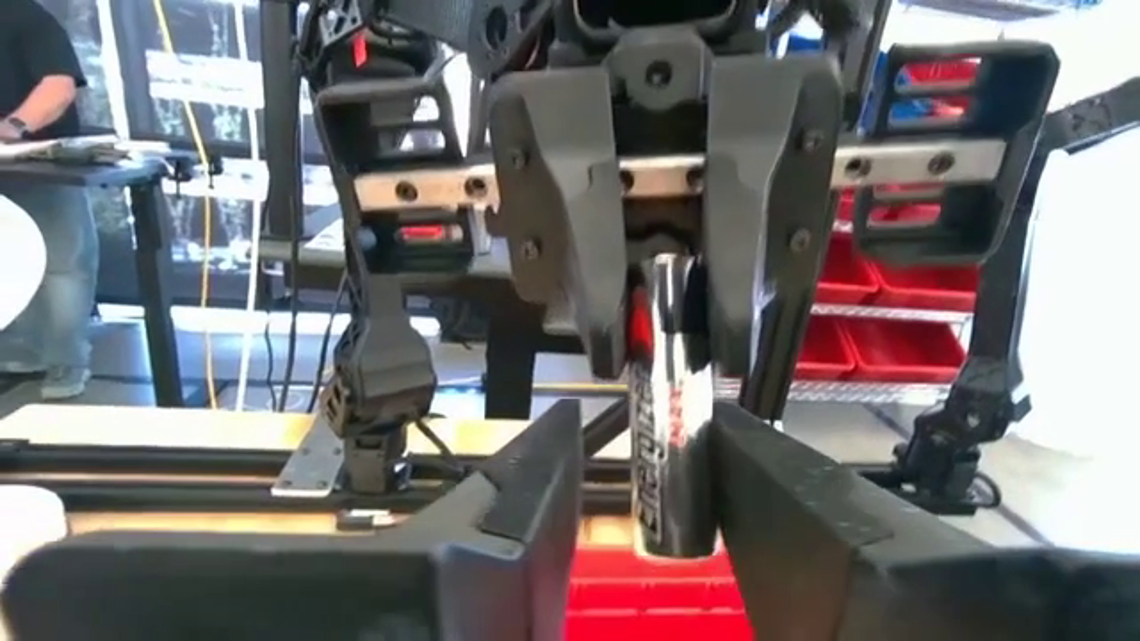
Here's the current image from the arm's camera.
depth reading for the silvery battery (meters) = 0.10
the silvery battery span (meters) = 0.05
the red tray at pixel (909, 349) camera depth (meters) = 2.43
